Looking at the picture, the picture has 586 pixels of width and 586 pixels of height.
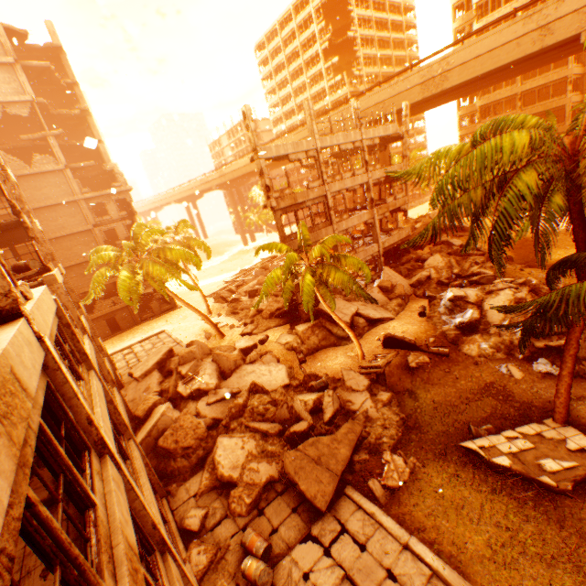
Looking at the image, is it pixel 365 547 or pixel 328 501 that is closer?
pixel 365 547

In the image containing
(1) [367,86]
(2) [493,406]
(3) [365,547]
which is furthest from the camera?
(1) [367,86]

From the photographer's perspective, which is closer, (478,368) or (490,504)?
(490,504)

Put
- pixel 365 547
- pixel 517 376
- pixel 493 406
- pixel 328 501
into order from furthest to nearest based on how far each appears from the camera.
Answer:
pixel 517 376 > pixel 493 406 > pixel 328 501 > pixel 365 547

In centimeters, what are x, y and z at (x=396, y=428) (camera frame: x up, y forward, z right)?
(-612, 1328, 467)

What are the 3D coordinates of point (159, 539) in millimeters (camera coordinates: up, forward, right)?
(-5553, 6594, -2998)

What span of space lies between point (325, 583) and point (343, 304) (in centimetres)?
1567

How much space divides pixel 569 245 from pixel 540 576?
34.1 m

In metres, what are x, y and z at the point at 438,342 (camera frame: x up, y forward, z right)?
(-3.03, 17.81, 8.82)

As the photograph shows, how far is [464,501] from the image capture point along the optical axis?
9266 millimetres

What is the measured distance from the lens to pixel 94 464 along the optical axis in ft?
16.6

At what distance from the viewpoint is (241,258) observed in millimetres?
75875

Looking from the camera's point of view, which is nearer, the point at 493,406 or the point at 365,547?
the point at 365,547

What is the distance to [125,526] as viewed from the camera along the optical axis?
4.50 metres

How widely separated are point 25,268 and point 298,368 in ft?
49.5

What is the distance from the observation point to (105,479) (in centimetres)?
513

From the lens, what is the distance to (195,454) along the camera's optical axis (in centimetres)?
1298

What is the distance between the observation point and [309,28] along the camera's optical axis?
55.1 metres

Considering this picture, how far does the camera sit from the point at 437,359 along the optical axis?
1645 cm

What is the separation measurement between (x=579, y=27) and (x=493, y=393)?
2836 centimetres

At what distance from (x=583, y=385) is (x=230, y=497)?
15.3 metres

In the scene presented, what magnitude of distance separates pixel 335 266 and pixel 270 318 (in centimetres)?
1237

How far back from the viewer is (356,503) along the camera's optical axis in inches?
391
